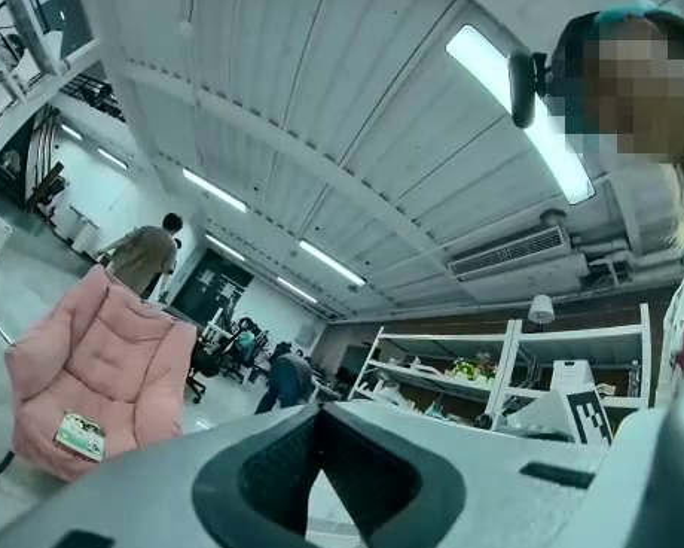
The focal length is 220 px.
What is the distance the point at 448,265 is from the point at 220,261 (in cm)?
428.4

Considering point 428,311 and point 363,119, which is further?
point 428,311

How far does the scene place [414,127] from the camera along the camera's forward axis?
1683 millimetres

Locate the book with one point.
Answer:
(78,434)

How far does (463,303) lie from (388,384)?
1.588 metres

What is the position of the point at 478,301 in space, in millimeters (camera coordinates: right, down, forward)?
(1811, 335, 2796)

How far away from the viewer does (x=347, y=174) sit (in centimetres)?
232.2

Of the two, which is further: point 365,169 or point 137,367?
point 365,169

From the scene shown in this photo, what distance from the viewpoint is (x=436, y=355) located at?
2761 millimetres

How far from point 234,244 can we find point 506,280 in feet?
15.670

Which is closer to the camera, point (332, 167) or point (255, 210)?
point (332, 167)

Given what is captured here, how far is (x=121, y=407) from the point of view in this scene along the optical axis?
0.540m

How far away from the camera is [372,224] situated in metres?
2.855

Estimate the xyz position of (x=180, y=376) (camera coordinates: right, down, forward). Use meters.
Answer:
(-0.704, 0.441, 0.781)

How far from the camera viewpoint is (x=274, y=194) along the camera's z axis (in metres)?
3.155

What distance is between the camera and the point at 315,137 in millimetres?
2121

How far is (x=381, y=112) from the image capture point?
1.675 m

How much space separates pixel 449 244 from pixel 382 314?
7.388 feet
